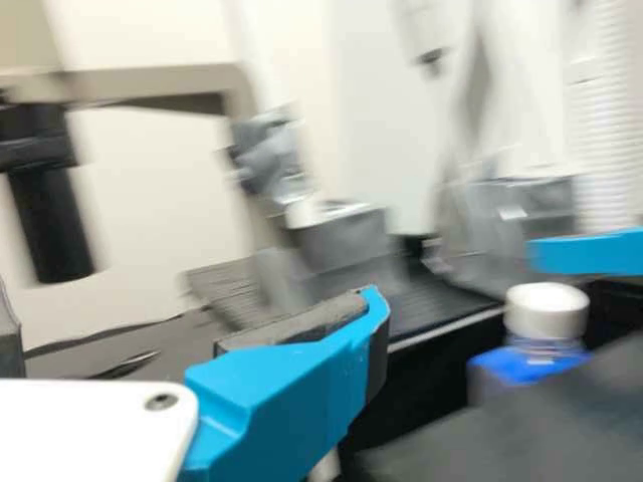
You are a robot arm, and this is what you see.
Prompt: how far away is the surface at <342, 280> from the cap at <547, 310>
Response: 14.6 cm

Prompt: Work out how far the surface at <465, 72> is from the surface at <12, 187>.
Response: 46.1 cm

